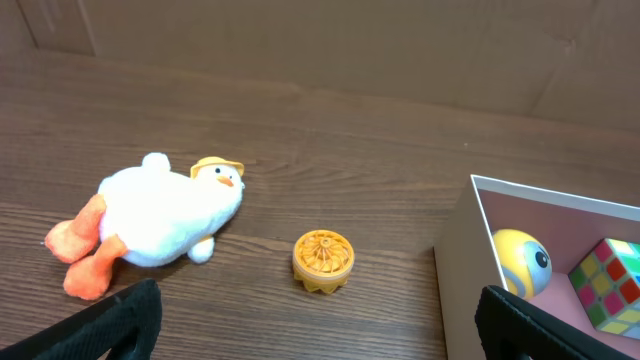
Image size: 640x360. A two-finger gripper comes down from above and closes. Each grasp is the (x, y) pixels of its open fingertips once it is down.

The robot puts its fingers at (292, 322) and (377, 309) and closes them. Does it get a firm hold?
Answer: No

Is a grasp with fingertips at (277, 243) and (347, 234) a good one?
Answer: No

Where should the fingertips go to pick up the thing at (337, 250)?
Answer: [[281, 257], [362, 274]]

